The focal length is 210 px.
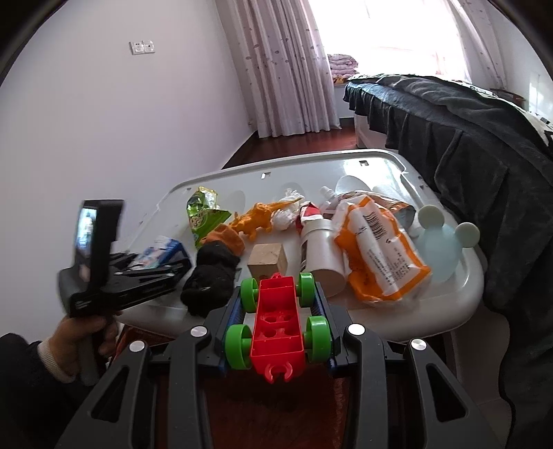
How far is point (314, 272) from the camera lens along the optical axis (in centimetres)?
19.2

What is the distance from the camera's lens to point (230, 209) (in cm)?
40.8

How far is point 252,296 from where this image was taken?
10.7 centimetres

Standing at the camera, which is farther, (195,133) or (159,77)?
(195,133)

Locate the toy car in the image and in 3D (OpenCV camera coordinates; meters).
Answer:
[278, 318], at (0.000, 0.038, 0.098)

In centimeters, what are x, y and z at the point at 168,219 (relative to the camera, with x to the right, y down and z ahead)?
(-25.2, -4.5, 43.9)

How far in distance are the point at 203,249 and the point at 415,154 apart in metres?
0.49

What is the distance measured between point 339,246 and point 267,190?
0.26 m

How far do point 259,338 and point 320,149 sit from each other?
1659 millimetres

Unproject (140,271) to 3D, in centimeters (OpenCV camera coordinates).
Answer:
(-14.2, 3.2, 18.4)

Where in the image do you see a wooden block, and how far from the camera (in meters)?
[268,259], 0.230 meters

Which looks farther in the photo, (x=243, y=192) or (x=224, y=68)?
(x=224, y=68)

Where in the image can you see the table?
(460, 304)

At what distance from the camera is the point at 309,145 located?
163.1cm

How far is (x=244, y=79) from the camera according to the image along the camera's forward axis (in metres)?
1.59

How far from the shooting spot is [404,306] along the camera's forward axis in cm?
17.9

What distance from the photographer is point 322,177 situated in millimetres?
420

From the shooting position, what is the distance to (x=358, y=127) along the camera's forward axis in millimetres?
1220

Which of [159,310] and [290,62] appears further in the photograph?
[290,62]

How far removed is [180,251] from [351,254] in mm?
208
